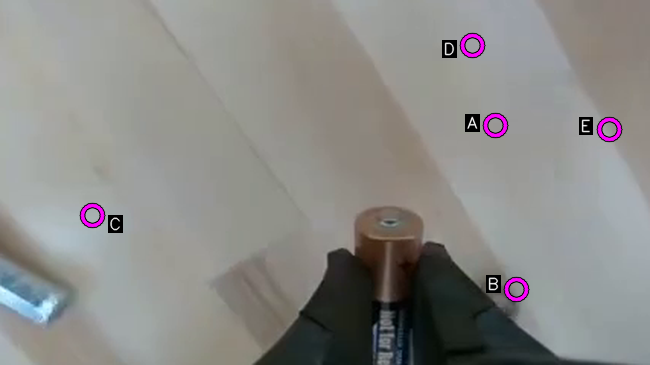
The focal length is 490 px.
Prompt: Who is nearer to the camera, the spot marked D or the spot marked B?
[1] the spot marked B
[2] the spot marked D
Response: [2]

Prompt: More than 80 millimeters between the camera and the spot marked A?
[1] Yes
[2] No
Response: [1]

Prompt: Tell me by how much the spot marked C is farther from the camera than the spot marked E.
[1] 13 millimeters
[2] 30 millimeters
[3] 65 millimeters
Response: [2]

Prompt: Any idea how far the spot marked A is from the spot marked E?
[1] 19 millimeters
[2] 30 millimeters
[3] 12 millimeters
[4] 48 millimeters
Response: [2]

